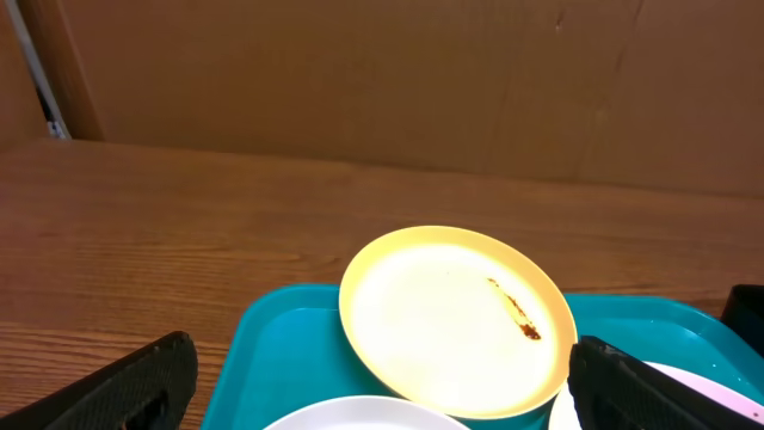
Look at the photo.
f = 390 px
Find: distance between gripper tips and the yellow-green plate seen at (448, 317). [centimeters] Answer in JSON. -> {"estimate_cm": 24.2}
